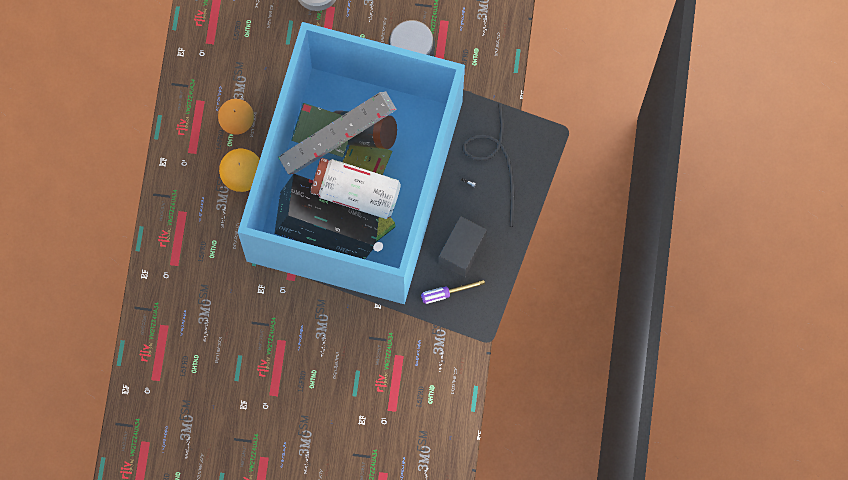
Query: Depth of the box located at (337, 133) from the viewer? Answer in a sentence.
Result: From where the picture was taken, the box located at (337, 133) is about 4.0 m away.
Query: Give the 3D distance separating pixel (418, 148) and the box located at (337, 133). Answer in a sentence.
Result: In the real scene, pixel (418, 148) and the box located at (337, 133) are separated by 0.3 m, point to point.
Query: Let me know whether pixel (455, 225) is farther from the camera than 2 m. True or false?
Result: true
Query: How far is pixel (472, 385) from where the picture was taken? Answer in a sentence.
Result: The estimated depth of pixel (472, 385) from the camera is 4.1 m.
